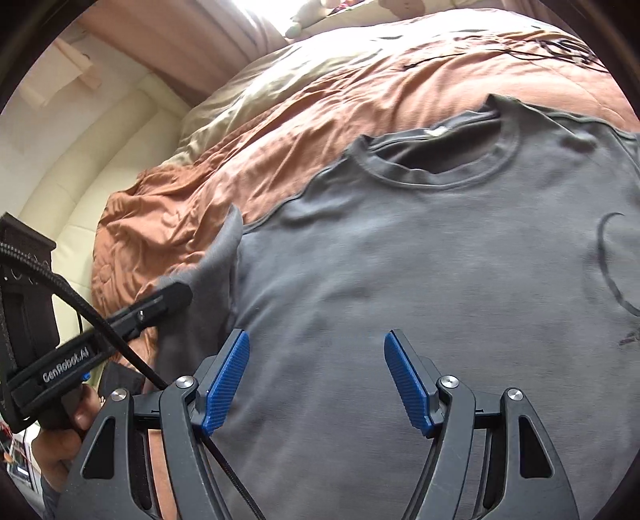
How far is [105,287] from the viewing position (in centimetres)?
50.1

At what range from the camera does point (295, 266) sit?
0.875ft

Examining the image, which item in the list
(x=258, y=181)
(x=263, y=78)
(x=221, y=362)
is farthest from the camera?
(x=263, y=78)

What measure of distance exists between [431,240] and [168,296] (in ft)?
0.67

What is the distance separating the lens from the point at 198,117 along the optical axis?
0.85 metres

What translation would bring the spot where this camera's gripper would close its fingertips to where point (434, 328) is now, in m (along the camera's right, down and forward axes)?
(0.077, 0.000, 0.027)

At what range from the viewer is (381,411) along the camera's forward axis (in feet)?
0.48

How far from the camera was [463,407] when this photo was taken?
61 millimetres

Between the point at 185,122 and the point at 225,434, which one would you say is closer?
the point at 225,434

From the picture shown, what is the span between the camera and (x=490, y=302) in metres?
0.14

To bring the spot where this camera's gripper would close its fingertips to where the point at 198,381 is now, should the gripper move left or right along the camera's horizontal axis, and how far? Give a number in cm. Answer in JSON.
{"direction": "left", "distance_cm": 4.4}

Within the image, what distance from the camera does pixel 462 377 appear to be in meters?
0.13

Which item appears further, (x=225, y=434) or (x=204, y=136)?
(x=204, y=136)

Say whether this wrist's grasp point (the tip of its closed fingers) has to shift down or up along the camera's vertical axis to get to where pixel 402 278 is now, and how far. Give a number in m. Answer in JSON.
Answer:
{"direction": "up", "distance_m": 0.033}

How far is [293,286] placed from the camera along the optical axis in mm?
252

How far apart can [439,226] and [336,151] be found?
19.1 centimetres

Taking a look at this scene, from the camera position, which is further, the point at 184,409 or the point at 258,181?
the point at 258,181

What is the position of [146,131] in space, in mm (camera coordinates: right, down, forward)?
(-893, -740, 926)

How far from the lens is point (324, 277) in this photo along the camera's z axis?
23.4 cm

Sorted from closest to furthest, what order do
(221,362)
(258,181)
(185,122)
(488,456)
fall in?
(488,456) < (221,362) < (258,181) < (185,122)

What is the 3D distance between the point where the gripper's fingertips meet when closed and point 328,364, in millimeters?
67

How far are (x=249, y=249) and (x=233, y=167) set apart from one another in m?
0.24

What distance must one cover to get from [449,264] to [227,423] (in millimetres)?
246

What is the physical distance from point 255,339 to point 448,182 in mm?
241

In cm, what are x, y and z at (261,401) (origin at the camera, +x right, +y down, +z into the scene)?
(-5.1, 11.4, 20.1)

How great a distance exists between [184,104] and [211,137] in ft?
2.69

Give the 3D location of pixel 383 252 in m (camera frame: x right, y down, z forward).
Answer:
(0.055, -0.018, 0.211)
